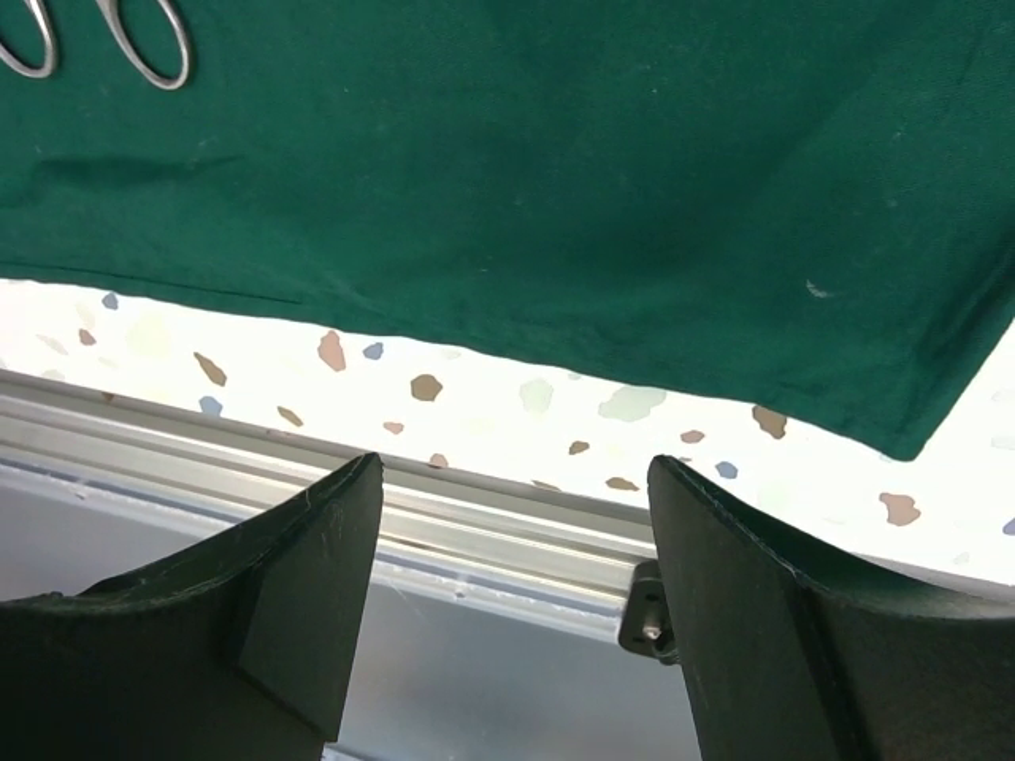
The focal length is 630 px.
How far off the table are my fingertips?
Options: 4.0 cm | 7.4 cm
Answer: 7.4 cm
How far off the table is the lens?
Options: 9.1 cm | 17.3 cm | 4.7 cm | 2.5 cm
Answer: 17.3 cm
